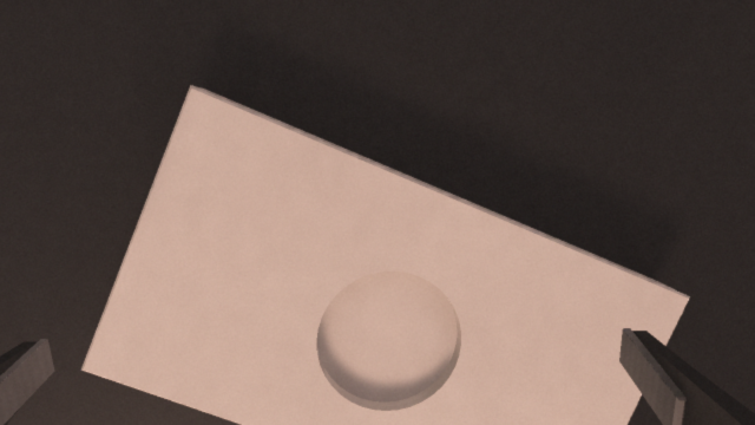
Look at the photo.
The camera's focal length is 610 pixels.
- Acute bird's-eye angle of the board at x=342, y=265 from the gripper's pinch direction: 25 degrees
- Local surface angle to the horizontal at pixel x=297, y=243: 0 degrees
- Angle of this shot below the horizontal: 80 degrees
